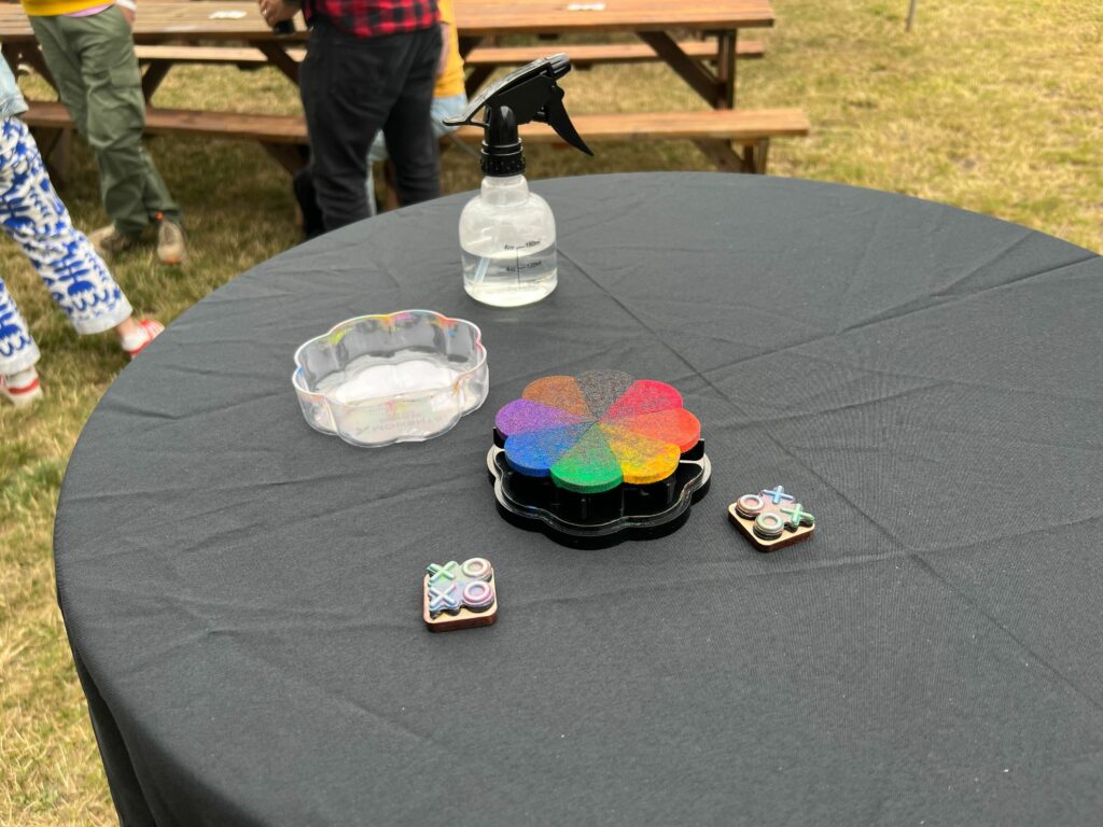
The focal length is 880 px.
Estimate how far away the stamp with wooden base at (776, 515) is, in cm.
80.3
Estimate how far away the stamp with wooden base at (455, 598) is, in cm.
73.9
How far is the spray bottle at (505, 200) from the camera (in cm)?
120.0
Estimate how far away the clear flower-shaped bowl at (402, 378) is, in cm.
104.2
